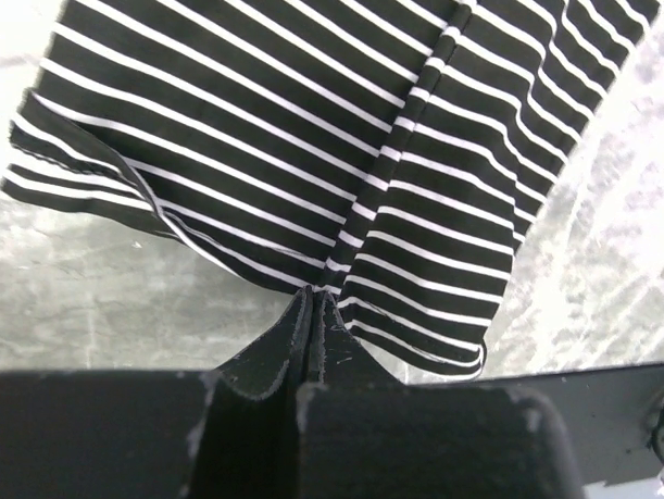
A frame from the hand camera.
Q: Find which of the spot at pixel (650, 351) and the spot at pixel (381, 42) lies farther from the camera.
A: The spot at pixel (650, 351)
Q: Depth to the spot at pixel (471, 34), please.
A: 0.151m
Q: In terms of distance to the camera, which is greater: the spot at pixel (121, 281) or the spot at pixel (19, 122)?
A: The spot at pixel (121, 281)
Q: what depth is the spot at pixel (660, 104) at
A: 0.203m
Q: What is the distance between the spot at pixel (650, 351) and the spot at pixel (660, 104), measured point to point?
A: 0.179m
